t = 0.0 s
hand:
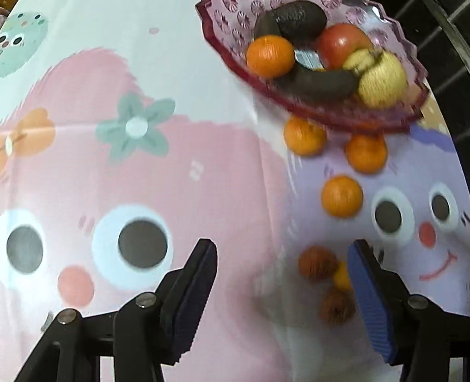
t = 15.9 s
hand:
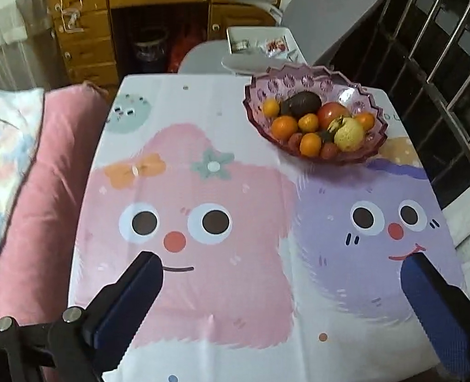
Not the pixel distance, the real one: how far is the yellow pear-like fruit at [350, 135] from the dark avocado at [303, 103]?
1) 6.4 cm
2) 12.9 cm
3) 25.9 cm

2)

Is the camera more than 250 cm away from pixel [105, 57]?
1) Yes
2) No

2)

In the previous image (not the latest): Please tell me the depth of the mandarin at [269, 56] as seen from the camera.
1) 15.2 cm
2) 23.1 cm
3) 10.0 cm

2)

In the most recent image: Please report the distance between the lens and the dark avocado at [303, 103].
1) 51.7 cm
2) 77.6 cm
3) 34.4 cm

1)

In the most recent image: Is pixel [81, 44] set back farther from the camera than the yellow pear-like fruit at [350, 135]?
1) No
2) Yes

2)

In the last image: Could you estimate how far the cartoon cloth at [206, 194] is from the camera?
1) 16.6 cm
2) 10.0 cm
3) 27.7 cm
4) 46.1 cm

4)

